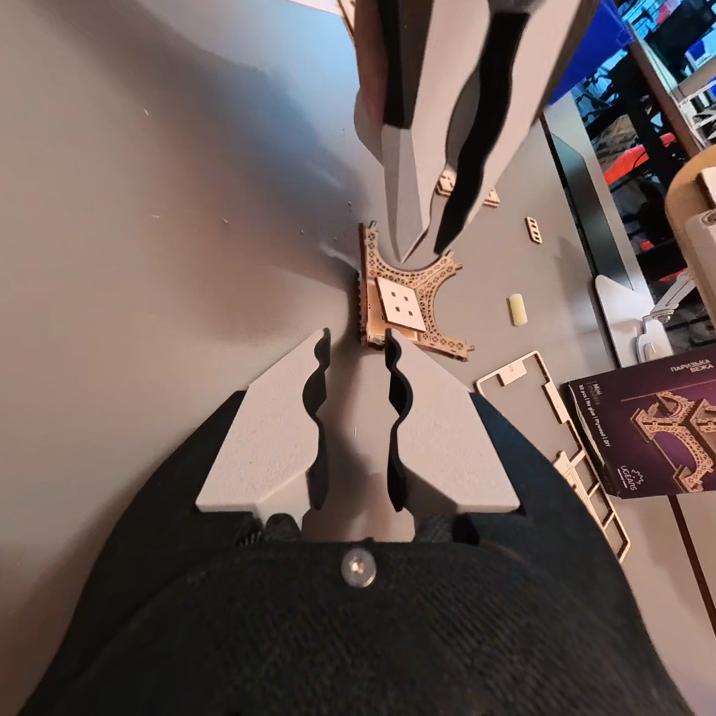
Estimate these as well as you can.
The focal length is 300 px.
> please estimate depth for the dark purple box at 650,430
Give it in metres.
~0.221 metres.
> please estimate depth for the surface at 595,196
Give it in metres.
~0.462 metres.
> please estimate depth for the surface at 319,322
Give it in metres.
~0.162 metres.
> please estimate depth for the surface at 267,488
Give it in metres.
~0.065 metres.
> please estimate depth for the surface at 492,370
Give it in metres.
~0.220 metres.
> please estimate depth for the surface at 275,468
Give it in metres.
~0.070 metres.
